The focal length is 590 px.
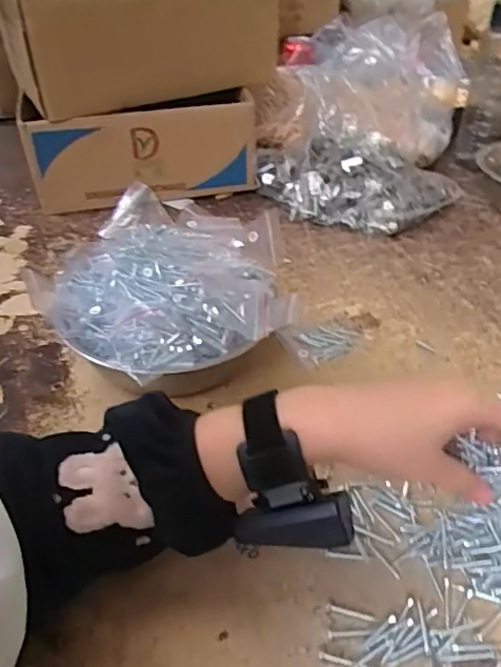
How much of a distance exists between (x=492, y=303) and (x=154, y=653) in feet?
1.694

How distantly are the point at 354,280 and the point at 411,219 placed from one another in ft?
0.529

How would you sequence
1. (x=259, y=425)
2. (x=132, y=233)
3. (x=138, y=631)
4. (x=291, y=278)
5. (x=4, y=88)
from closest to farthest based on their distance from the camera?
(x=259, y=425) < (x=138, y=631) < (x=132, y=233) < (x=291, y=278) < (x=4, y=88)

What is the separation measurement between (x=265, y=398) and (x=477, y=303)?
41.9 centimetres

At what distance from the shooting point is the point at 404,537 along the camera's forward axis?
42.8cm

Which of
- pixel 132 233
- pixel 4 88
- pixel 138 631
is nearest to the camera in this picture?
pixel 138 631

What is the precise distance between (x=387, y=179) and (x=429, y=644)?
61.9cm

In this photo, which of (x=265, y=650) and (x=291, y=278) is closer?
(x=265, y=650)

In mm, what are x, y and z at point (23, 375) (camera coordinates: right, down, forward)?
(-218, 40, 568)

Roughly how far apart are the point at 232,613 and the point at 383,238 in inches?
21.58

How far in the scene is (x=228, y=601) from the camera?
15.48 inches

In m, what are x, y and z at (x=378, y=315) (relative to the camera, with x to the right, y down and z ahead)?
(0.141, -0.020, 0.655)

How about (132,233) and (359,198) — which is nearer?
(132,233)

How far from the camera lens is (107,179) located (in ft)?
2.761

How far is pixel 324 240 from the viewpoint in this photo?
800mm

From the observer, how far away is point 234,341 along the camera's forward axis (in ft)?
1.689

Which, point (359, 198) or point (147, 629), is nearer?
point (147, 629)

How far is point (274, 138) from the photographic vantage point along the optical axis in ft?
3.164

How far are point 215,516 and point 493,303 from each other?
0.468 m

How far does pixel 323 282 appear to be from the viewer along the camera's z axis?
0.708 meters

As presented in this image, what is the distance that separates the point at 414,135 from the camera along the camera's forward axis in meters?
0.903

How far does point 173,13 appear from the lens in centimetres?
75.7

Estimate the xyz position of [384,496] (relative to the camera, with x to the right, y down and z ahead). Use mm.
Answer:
(102, 124, 452)
